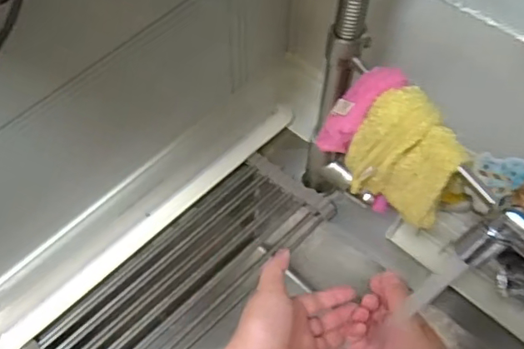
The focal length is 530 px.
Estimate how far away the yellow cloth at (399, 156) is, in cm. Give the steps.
Edges: (433, 103), (375, 210)
True size ≈ 10.5 cm
Apparent size = √((433 − 375)² + (210 − 103)²) = 122 px
Distance from the camera = focal length × true size / apparent size = 530 × 10.5 / 122 = 45.6 cm
